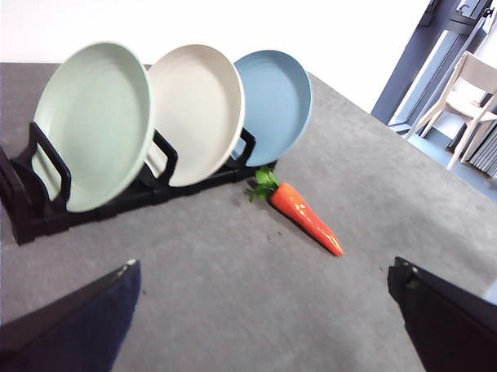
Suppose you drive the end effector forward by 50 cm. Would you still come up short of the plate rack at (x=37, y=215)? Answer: no
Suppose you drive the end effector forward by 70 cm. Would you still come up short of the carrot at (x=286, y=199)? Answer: no
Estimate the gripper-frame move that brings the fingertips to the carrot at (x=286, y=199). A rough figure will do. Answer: 3 cm to the right / 13 cm down / 42 cm forward
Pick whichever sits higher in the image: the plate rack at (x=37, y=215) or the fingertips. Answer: the plate rack at (x=37, y=215)
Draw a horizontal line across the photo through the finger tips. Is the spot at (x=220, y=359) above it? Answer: no
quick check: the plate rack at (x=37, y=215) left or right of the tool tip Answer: left
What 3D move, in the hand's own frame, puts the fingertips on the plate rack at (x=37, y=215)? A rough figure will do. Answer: 26 cm to the left / 9 cm down / 27 cm forward
